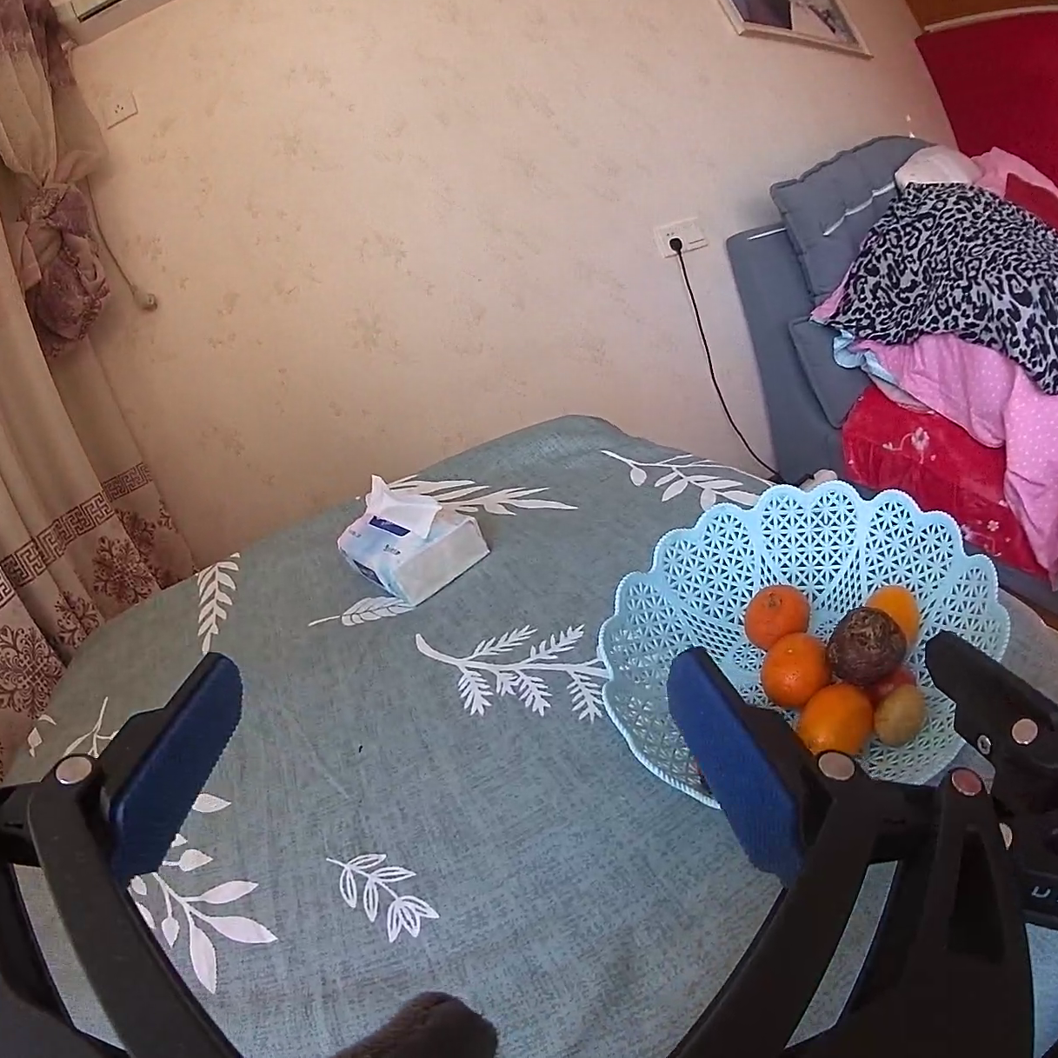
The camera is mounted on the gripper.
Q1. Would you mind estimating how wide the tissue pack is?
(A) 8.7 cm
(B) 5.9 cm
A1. A

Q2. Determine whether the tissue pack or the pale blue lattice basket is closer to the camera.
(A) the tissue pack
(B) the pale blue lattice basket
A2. B

